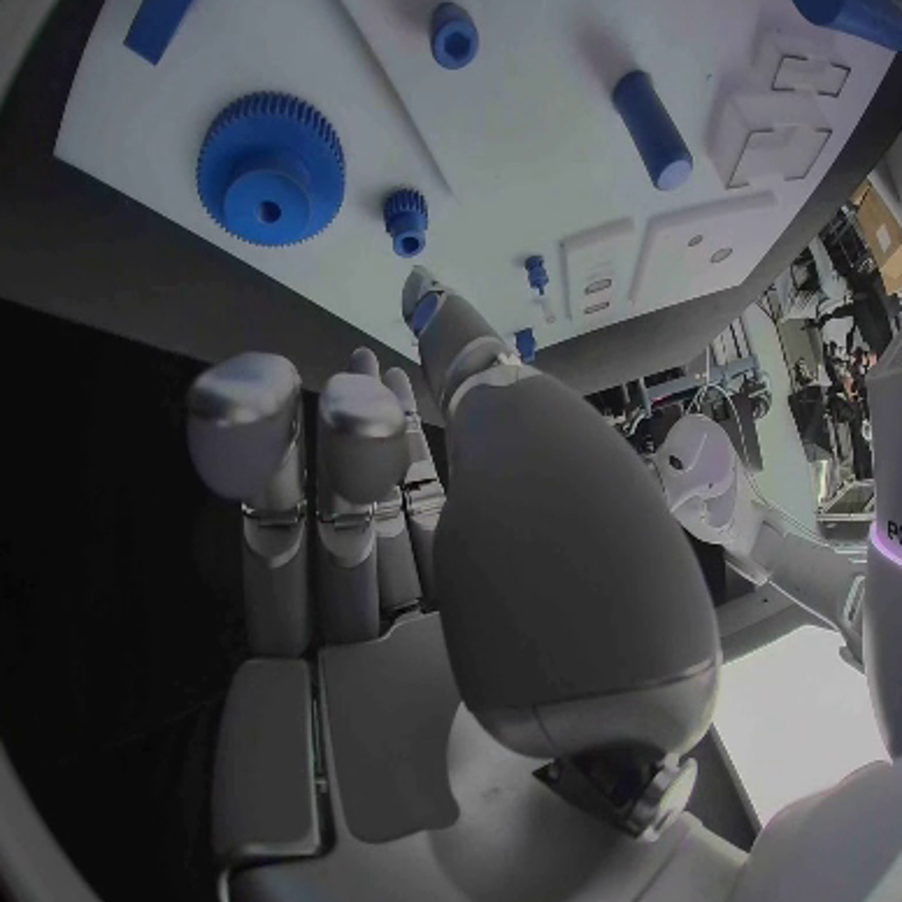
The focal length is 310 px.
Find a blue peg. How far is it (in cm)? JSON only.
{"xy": [652, 126], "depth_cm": 7.7}
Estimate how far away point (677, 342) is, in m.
0.47
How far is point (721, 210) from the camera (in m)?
0.16
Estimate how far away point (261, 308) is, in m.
0.18
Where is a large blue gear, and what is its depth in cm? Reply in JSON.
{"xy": [273, 168], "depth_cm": 7.9}
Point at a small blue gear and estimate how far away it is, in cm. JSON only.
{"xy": [405, 217], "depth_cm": 12.6}
